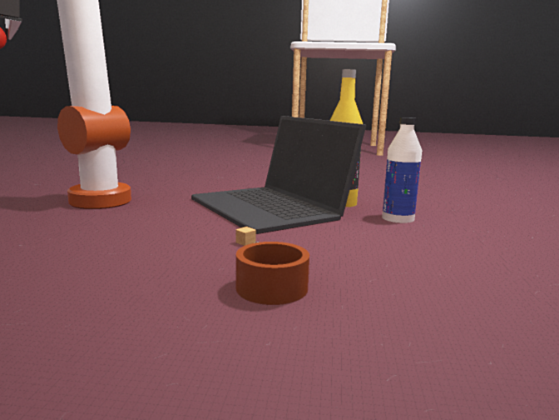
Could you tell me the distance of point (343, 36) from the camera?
215.0 centimetres

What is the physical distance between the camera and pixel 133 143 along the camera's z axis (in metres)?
2.06

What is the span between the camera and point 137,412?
0.34 metres

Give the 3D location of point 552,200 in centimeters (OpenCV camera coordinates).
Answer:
(71.1, -2.5, 111.4)

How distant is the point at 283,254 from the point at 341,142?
39.0 cm

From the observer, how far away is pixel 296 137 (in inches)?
40.83

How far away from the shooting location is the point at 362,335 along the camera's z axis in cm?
45.9

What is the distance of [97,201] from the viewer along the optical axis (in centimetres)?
91.3

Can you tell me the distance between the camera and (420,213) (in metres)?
0.95

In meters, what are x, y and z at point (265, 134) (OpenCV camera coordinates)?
(-0.083, -0.471, 2.716)

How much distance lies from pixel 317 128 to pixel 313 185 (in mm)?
129

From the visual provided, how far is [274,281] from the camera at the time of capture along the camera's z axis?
0.51 metres

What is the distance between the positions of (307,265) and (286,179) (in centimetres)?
53.0

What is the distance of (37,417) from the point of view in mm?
337

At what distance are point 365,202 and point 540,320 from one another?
564 millimetres

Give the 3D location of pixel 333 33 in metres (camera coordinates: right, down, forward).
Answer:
(0.269, -0.875, 2.154)

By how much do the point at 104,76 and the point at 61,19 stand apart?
0.410ft

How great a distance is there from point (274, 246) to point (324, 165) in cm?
39.0
